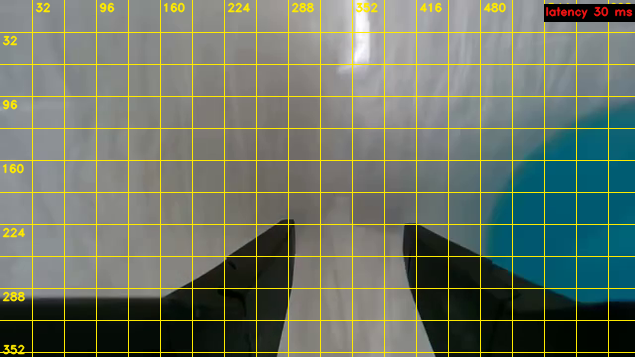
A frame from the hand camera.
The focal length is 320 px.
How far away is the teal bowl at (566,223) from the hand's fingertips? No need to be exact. about 78 mm
